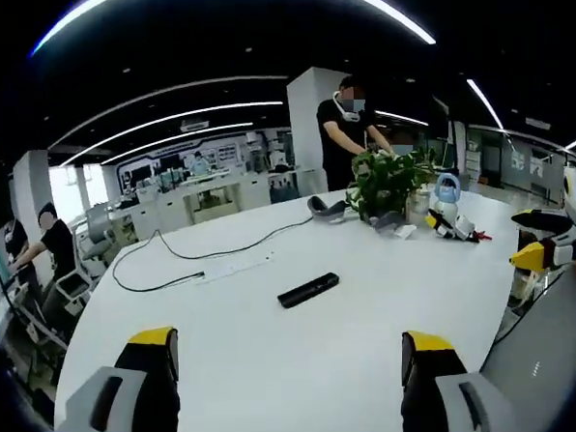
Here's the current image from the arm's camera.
Operator: How far does pixel [135, 276] lie from the point of view of this shot?
A) 56.1 cm B) 28.1 cm
Robot: A
Operator: Farther one, pixel [264, 256] or the slim black plastic remote control at [308, 289]?
A) the slim black plastic remote control at [308, 289] B) pixel [264, 256]
Robot: B
Operator: Tell me the distance between the camera and the white round table at [379, 320].
A) 15.2 cm B) 31.5 cm C) 65.3 cm D) 135.3 cm
Robot: B
